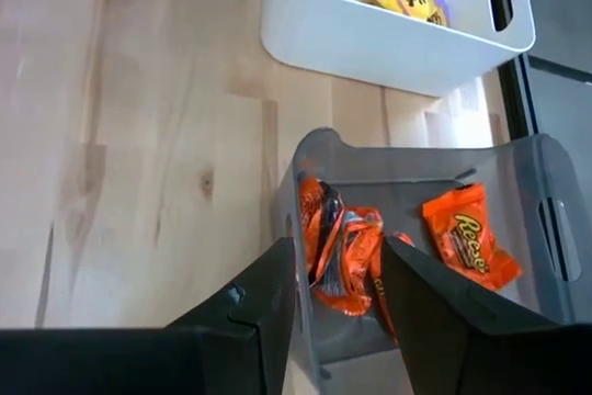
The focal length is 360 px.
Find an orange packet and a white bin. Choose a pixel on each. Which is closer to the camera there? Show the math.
Orange packet: pixel (454, 213), depth ≈ 27.0 cm
White bin: pixel (342, 37), depth ≈ 23.9 cm
Depths: 23.9 < 27.0
Closer to the camera: white bin
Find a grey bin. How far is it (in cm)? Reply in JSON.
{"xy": [388, 179], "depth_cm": 26.6}
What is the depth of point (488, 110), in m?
0.34
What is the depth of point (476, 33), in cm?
30.8
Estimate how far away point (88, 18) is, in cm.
23.5
